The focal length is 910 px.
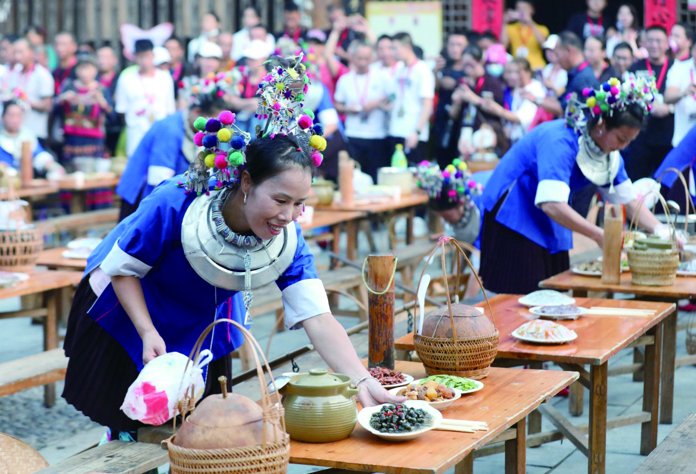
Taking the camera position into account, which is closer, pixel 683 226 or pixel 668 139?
pixel 683 226

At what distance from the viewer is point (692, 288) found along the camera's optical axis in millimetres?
3480

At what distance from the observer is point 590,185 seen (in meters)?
4.12

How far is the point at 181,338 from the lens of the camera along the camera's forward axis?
7.97 feet

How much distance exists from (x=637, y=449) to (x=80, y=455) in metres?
2.18

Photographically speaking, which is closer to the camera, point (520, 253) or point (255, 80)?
point (520, 253)

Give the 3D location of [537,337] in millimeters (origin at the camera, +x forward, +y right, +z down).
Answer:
(2672, 556, 293)

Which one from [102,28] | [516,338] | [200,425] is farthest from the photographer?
[102,28]

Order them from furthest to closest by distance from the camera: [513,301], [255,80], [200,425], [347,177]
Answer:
[255,80] → [347,177] → [513,301] → [200,425]

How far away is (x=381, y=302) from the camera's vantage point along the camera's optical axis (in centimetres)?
242

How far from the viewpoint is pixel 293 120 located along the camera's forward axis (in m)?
2.19

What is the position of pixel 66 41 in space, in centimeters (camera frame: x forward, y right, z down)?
(953, -294, -205)

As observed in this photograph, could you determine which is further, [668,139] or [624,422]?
[668,139]

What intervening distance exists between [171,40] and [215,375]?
7.31 m

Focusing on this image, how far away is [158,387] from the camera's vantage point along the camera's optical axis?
193 centimetres

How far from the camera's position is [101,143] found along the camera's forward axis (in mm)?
8242

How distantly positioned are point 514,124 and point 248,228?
5.82m

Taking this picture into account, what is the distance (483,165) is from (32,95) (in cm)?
462

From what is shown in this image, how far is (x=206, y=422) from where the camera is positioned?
1.60 meters

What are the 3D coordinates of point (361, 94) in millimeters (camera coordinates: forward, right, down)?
(7965, 122, -1243)

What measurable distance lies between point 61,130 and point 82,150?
2.55ft

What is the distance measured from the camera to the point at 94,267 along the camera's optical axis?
2467 mm

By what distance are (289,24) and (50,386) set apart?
589 centimetres
